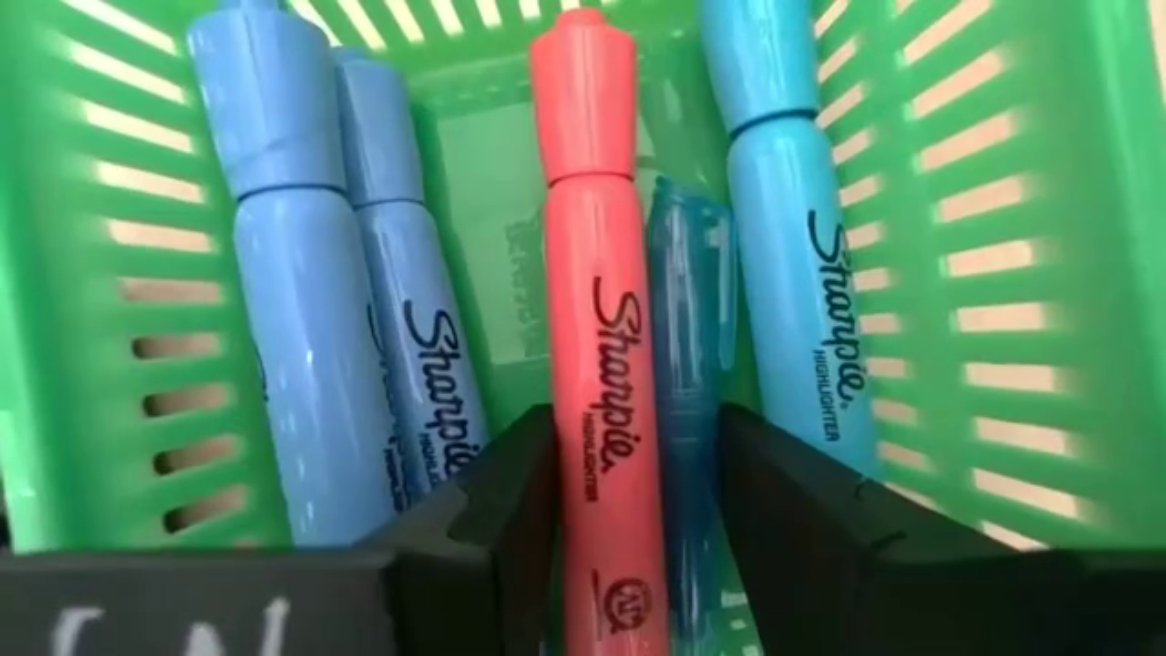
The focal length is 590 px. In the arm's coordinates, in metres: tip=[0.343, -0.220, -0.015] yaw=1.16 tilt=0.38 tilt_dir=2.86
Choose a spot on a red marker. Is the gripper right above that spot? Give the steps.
Red marker: at (596, 312)
Spot straight below the gripper: (642, 436)
Offset right in the image ≈ -0.008 m
Offset up in the image ≈ 0.023 m
Image right, in the arm's axes = (cos(yaw), sin(yaw)) = (cos(1.16), sin(1.16)) = (0.399, 0.917)
Image up, in the arm's axes = (-sin(yaw), cos(yaw)) = (-0.917, 0.399)
Move = offset right × image right + offset up × image up = -0.008 × (0.399, 0.917) + 0.023 × (-0.917, 0.399) = (-0.024, 0.002) m
Target = tip + move = (0.343, -0.220) + (-0.024, 0.002) = (0.319, -0.218) m
Distance to move = √((-0.024)² + 0.002²) = 0.024 m
Lined up (within 0.02 m)? 0.024 ≥ 0.02, so no
